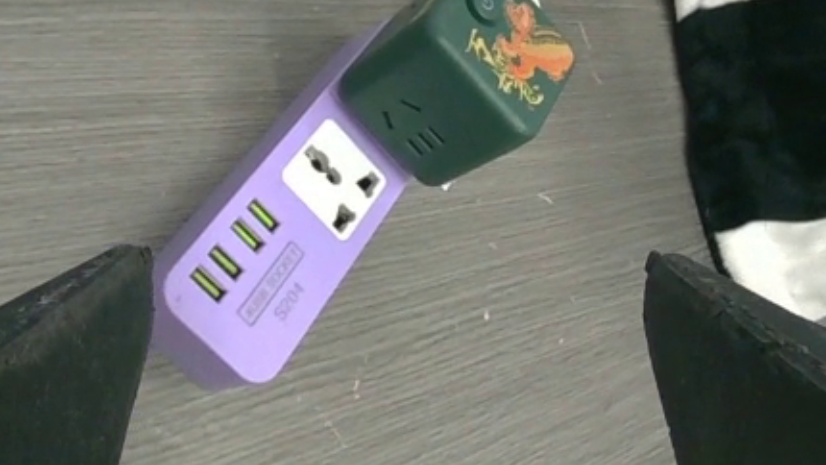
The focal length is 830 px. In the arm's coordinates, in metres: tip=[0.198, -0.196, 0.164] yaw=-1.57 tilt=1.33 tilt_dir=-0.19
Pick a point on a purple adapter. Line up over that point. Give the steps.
Purple adapter: at (256, 262)
Going straight down, the gripper lands at: (92, 373)
Error right in the image ≈ 0.038 m
Error up in the image ≈ 0.036 m
Image right, in the arm's axes = (cos(yaw), sin(yaw)) = (cos(-1.57), sin(-1.57)) = (0.001, -1.000)
Image up, in the arm's axes = (-sin(yaw), cos(yaw)) = (1.000, 0.001)
Move = error right * image right + error up * image up = 0.038 * (0.001, -1.000) + 0.036 * (1.000, 0.001) = (0.036, -0.038) m
New position = tip + move = (0.198, -0.196) + (0.036, -0.038) = (0.234, -0.234) m
Length of the move = sqrt(0.036^2 + (-0.038)^2) = 0.052 m
Lined up before the move (within 0.02 m)? 0.052 >= 0.02, so no
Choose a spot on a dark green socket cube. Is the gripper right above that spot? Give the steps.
Dark green socket cube: at (454, 85)
Going straight down, the gripper lands at: (92, 373)
Error right in the image ≈ 0.076 m
Error up in the image ≈ 0.092 m
Image right, in the arm's axes = (cos(yaw), sin(yaw)) = (cos(-1.57), sin(-1.57)) = (0.001, -1.000)
Image up, in the arm's axes = (-sin(yaw), cos(yaw)) = (1.000, 0.001)
Move = error right * image right + error up * image up = 0.076 * (0.001, -1.000) + 0.092 * (1.000, 0.001) = (0.092, -0.076) m
New position = tip + move = (0.198, -0.196) + (0.092, -0.076) = (0.290, -0.272) m
Length of the move = sqrt(0.092^2 + (-0.076)^2) = 0.119 m
Lined up (within 0.02 m)? 0.119 >= 0.02, so no
